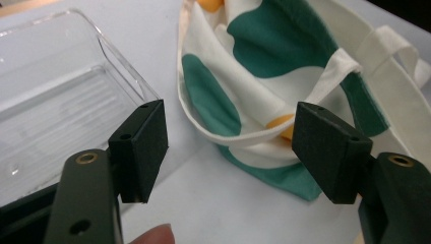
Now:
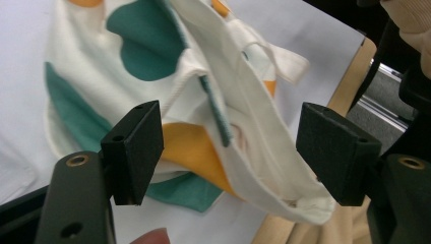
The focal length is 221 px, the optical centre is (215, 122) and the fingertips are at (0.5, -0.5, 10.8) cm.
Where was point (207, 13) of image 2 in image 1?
[350, 20]
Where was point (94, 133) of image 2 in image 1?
[219, 117]
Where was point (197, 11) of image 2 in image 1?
[336, 17]
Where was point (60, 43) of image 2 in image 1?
[205, 39]
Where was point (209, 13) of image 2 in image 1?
[355, 20]
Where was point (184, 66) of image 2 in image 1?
[341, 63]
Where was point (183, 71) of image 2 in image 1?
[342, 67]
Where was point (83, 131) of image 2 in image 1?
[212, 114]
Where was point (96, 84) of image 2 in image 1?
[239, 74]
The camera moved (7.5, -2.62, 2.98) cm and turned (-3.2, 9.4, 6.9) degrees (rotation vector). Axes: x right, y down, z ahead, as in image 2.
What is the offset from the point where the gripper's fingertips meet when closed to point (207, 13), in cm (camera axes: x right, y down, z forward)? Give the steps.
In image 1: (350, 20)
Lens distortion: small
With the camera's turn undone = (350, 20) rotated by (3.2, -9.4, -6.9) degrees = (295, 0)
Shift in x = 295 - 207 = 88 px
Pixels from centre = 295 - 215 = 80 px
Depth = (focal length * move right - pixels from centre * move ahead) / shift = (221 * 7.5 - 80 * 2.98) / 88 = (1657.5 - 238.4) / 88 = 1419.1 / 88 = 16.1 cm
Right of the camera = (x - centre x) * depth / focal length = (207 - 215) * 16.1 / 221 = -0.6 cm
Down from the camera = (y - centre y) * depth / focal length = (13 - 122) * 16.1 / 221 = -7.9 cm
From the fingertips = (right, down, depth) - fingertips = (-0.6, -7.9, 16.1) - (0.5, -0.5, 10.8) = (-1.1, -7.4, 5.3) cm
Between the fingers? no
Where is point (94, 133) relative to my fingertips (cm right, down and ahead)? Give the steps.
In image 1: (219, 117)
Lens distortion: small
With the camera's turn undone = (219, 117) rotated by (3.2, -9.4, -6.9) degrees = (181, 106)
Shift in x = 181 - 94 = 87 px
Pixels from centre = 181 - 215 = -34 px
Depth = (focal length * move right - pixels from centre * move ahead) / shift = (221 * 7.5 - (-34) * 2.98) / 87 = (1657.5 - (-101.32)) / 87 = 1758.82 / 87 = 20.2 cm
Right of the camera: about -11.2 cm
Down from the camera: about 1.1 cm
From the fingertips = (right, down, depth) - fingertips = (-11.2, 1.1, 20.2) - (0.5, -0.5, 10.8) = (-11.7, 1.6, 9.4) cm
Between the fingers? no
